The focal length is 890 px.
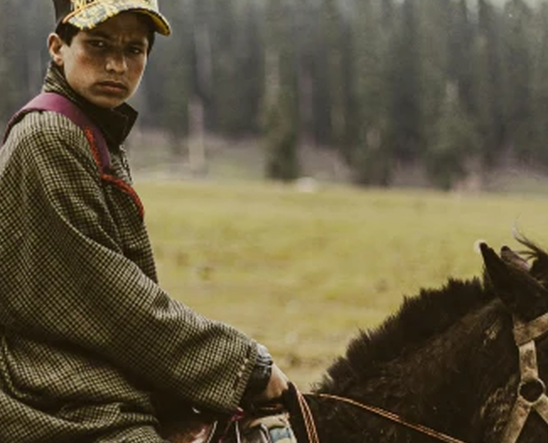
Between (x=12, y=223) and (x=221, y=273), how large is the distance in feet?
48.1

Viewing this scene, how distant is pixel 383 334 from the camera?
307 centimetres

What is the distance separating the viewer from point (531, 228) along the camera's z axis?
44.1 feet

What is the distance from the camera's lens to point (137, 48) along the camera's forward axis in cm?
270

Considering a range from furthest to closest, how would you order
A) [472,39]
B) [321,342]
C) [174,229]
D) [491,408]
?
[472,39]
[174,229]
[321,342]
[491,408]

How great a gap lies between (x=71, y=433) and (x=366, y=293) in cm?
1317

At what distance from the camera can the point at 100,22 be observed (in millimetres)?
2597

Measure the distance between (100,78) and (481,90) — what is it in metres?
26.7

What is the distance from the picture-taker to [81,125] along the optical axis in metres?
2.56

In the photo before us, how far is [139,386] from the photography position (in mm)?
2622

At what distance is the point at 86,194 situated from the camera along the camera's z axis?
2472mm

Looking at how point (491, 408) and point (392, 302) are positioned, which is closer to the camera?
point (491, 408)

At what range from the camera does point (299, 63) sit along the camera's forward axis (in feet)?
180

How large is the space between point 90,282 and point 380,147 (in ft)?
142

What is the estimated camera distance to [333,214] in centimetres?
2183

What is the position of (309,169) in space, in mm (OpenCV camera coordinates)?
(2009, -2945, 50168)

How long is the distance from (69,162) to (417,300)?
130 cm

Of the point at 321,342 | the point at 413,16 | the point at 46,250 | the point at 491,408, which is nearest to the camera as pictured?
the point at 46,250

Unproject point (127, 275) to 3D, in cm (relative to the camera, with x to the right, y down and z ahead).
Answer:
(-40, 15, 247)

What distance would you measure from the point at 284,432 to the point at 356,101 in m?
46.2

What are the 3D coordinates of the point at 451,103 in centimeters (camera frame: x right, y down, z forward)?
(704, -469, 3516)

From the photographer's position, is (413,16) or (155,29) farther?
(413,16)

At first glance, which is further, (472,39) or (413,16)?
(413,16)
